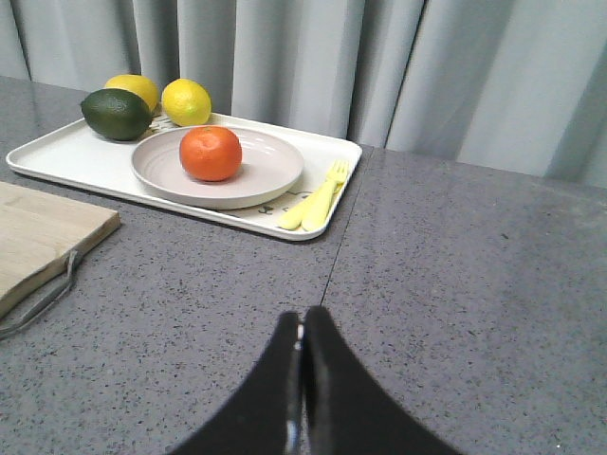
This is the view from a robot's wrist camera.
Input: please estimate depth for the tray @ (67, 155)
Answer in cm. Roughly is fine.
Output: 58
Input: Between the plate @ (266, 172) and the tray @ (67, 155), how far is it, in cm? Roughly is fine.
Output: 25
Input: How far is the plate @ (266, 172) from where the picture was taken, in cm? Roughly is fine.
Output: 58
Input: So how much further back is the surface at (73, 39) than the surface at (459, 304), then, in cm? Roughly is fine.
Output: 34
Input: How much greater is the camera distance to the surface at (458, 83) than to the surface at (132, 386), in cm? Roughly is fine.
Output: 32
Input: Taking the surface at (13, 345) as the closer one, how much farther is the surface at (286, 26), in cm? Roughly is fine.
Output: 32
